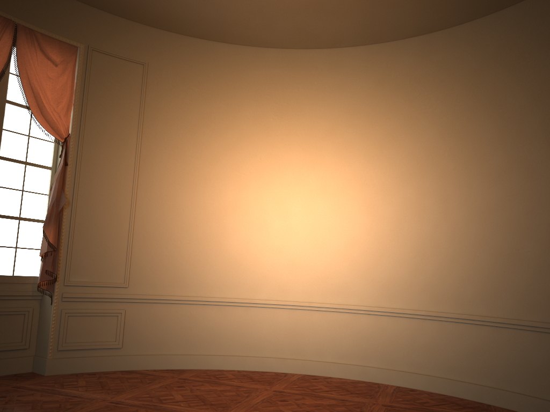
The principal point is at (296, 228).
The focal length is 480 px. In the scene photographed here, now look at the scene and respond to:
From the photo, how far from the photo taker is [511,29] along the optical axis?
517 cm

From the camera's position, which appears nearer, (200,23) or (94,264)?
(94,264)

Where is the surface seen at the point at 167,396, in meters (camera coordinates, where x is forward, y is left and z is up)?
(4.55, 1.24, -1.61)

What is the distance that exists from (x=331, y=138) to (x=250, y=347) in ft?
9.45

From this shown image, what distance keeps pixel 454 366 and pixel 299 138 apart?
3.35 m

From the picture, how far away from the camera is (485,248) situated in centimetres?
513

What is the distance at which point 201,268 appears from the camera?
6035 mm

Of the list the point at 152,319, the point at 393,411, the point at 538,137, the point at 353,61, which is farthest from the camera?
the point at 353,61

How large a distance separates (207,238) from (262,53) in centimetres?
261

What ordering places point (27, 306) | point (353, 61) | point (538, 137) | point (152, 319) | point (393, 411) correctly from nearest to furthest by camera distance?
point (393, 411) → point (538, 137) → point (27, 306) → point (152, 319) → point (353, 61)

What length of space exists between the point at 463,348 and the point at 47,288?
15.2ft

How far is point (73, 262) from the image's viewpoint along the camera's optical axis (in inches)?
212

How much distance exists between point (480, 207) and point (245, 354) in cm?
333

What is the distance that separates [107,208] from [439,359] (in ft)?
13.8

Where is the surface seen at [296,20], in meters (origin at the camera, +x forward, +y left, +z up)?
(5.73, 0.01, 2.50)

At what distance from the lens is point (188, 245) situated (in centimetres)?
602

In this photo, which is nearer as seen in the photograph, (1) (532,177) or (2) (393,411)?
(2) (393,411)

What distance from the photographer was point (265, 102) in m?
6.36

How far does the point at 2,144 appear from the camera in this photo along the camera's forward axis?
510 centimetres

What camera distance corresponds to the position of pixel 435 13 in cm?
541

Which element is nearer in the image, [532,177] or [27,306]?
[532,177]

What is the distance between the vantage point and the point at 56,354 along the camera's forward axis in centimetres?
523

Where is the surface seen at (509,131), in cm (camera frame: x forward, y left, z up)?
(507, -226, 103)
